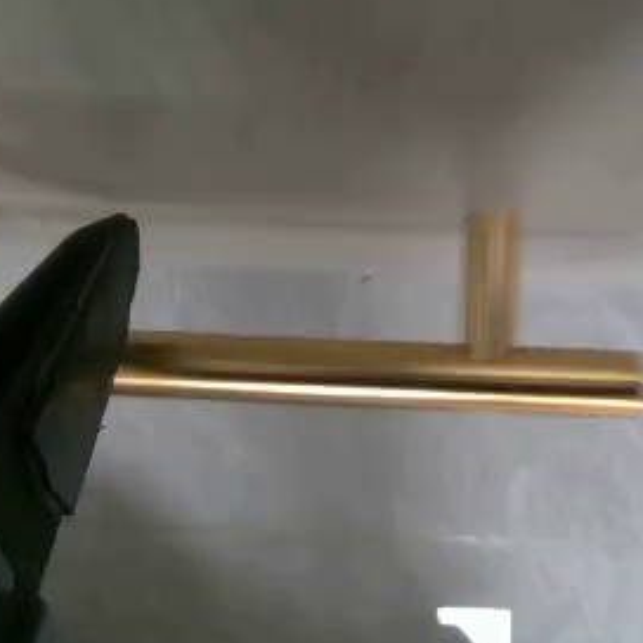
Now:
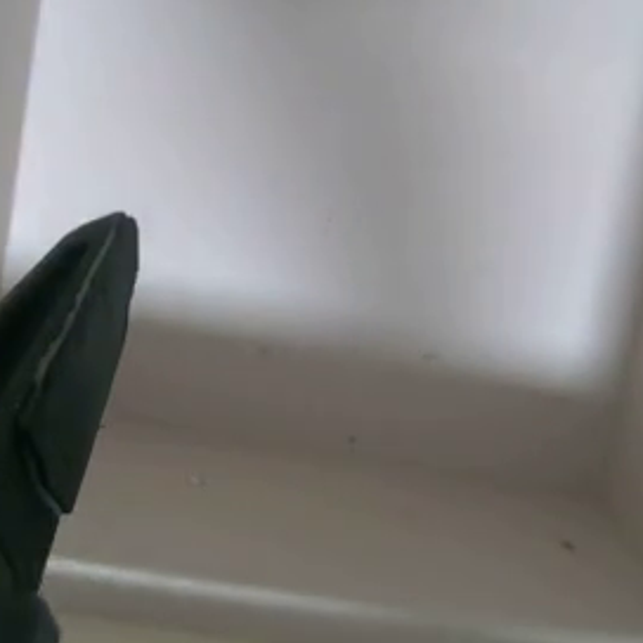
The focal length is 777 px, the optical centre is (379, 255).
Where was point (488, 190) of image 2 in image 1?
out of view
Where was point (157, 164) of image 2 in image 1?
out of view
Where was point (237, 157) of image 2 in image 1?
out of view
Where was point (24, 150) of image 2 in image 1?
out of view
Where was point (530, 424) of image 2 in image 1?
out of view
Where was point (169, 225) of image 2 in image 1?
out of view
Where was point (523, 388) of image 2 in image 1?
out of view
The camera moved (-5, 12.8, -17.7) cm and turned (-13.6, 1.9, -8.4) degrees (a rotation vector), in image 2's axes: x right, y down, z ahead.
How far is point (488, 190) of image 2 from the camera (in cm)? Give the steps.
Same point in image 1: out of view, so can't triangulate
Estimated depth ~ 40.0 cm
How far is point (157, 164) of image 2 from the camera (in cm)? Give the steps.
Same point in image 1: out of view, so can't triangulate
Estimated depth ~ 38.7 cm
